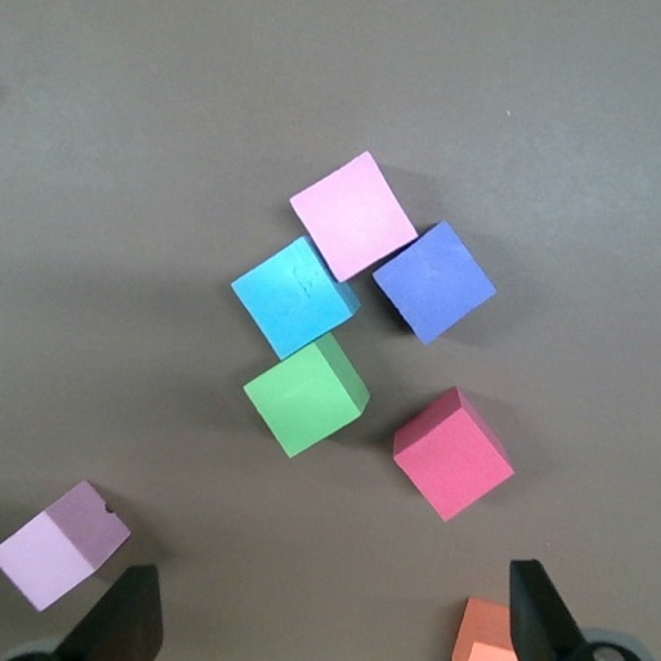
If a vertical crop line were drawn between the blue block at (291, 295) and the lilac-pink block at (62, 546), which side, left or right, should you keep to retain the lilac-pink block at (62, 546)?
left
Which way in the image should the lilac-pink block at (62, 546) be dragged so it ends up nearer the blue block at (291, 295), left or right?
right
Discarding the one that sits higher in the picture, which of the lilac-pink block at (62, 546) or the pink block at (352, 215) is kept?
the lilac-pink block
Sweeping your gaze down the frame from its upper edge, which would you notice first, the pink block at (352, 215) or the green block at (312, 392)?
the pink block
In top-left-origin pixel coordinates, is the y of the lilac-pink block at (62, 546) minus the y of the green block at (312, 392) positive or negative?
positive
